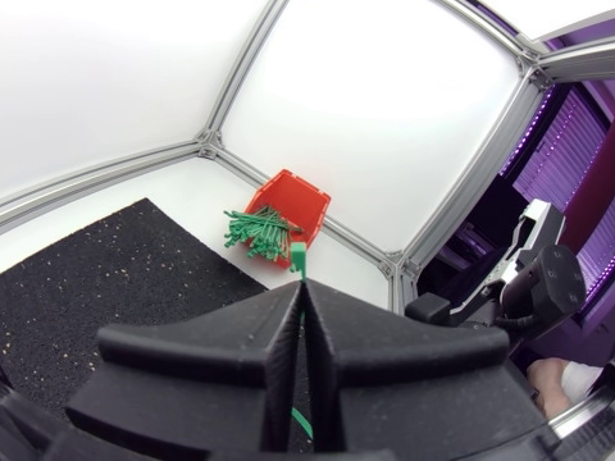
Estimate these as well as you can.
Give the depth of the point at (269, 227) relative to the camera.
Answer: Its depth is about 585 mm.
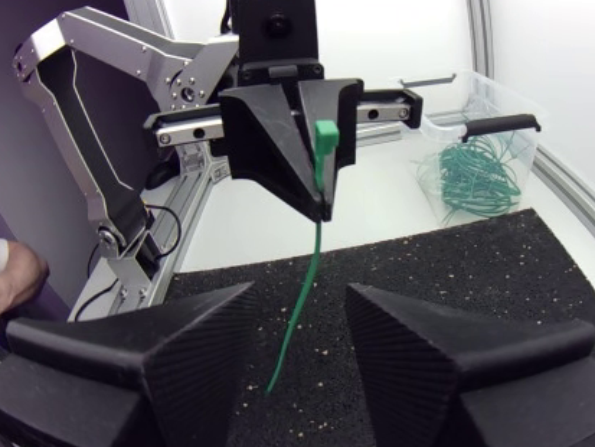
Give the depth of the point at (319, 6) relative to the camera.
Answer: Its depth is about 586 mm.
